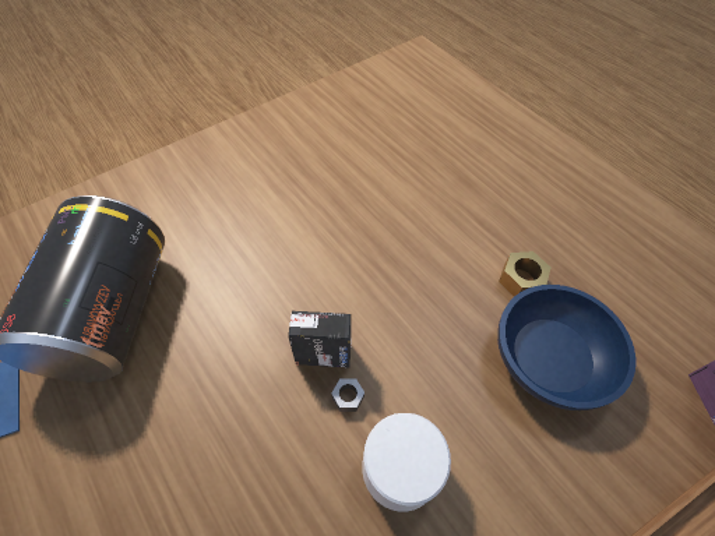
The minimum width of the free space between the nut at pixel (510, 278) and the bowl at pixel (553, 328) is 0.8 cm.
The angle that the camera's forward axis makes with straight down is 33°.
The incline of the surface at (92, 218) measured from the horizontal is 13°.
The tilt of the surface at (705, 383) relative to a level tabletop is 90°.
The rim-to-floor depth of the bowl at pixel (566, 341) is 2.3 cm.
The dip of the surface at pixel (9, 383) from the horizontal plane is 0°.
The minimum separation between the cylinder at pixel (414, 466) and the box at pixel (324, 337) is 4.9 cm.
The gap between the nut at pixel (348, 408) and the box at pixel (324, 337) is 1.1 cm.
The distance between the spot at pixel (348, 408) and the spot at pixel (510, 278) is 15.7 cm.
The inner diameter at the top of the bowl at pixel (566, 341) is 8.1 cm.
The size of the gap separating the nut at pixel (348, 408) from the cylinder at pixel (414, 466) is 2.1 cm.
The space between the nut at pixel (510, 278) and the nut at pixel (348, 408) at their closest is 14.2 cm.
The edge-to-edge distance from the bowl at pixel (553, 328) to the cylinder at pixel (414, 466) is 6.5 cm.
